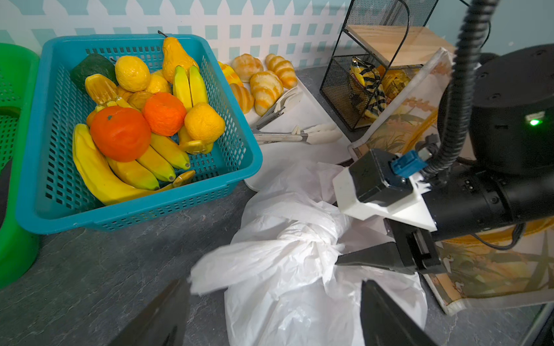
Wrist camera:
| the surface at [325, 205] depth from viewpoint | 27 centimetres |
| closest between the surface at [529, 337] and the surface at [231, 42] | the surface at [529, 337] |
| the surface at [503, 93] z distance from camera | 14 centimetres |
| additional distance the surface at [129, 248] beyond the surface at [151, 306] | 23 centimetres |
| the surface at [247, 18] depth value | 53 centimetres |
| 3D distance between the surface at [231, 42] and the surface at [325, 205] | 48 centimetres |
